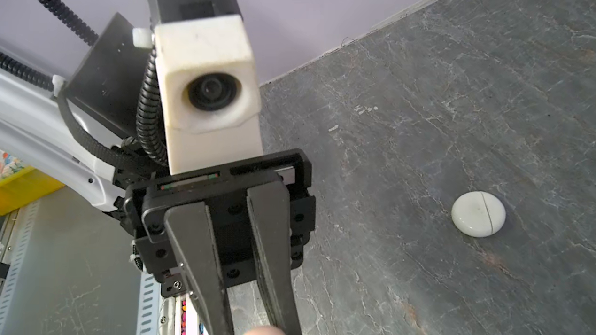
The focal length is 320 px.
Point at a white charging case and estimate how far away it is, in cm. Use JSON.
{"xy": [477, 214], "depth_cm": 34.5}
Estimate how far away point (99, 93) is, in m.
0.19
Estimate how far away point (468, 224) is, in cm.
34.6
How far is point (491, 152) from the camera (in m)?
0.39
